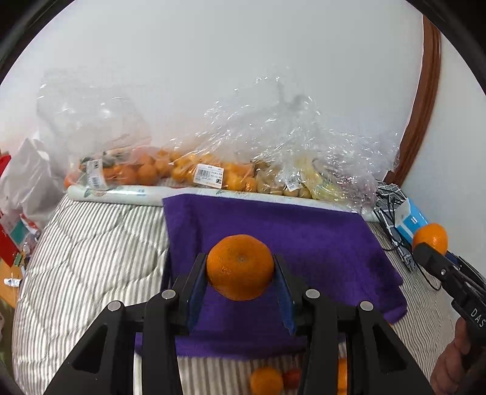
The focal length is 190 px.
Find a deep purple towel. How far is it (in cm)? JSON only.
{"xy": [328, 247], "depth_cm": 28.1}
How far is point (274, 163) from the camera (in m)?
0.357
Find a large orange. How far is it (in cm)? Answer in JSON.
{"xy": [240, 262], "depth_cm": 9.7}
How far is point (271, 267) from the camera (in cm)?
10.2
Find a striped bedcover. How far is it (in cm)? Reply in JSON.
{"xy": [97, 254], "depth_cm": 20.1}
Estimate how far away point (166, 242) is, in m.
0.245
